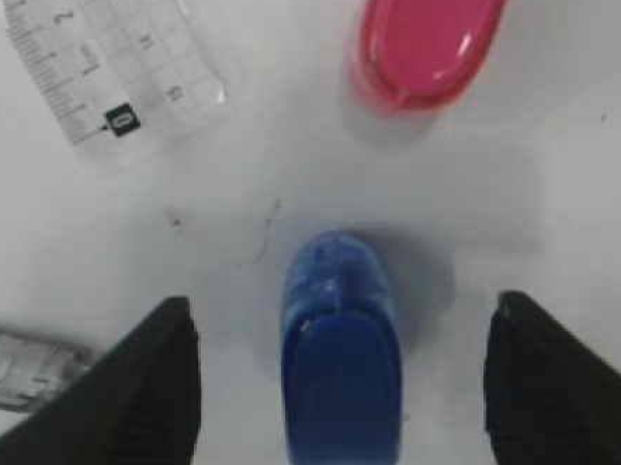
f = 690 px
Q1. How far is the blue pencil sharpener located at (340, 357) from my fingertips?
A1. 0.014 metres

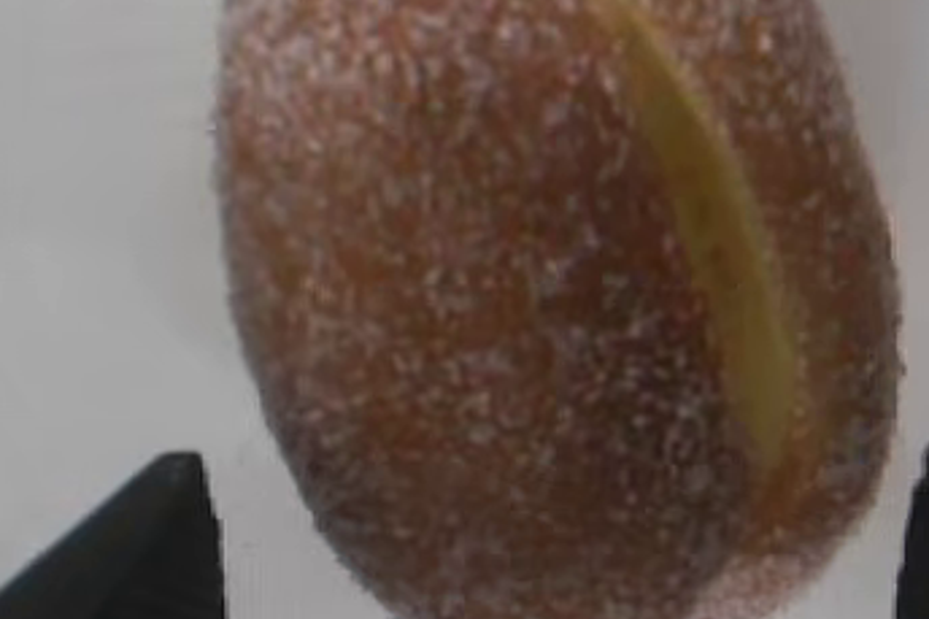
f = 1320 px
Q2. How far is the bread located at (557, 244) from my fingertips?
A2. 0.027 metres

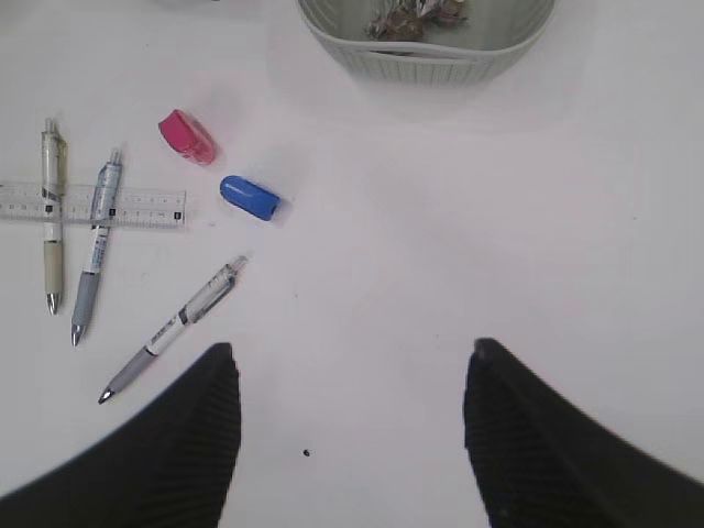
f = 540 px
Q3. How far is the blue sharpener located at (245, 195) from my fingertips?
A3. 0.262 metres

